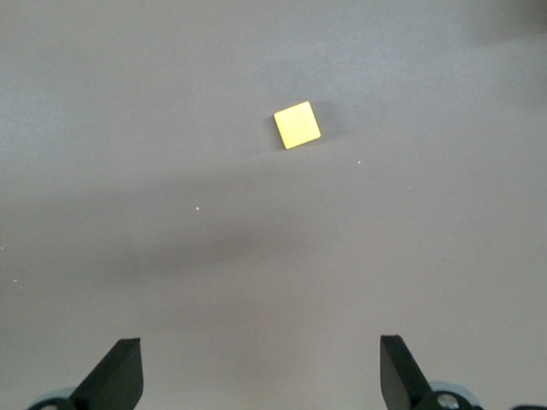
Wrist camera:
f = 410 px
Please tell me the depth of the block at x=297, y=125 as seen from the camera. Report lengths in millimetres. 529 millimeters
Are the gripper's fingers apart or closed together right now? The fingers are apart, with a wide gap between them.
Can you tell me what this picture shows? A small yellow block sits on a plain grey surface, with two dark gripper fingers visible at the bottom edge.
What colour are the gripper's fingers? Black.
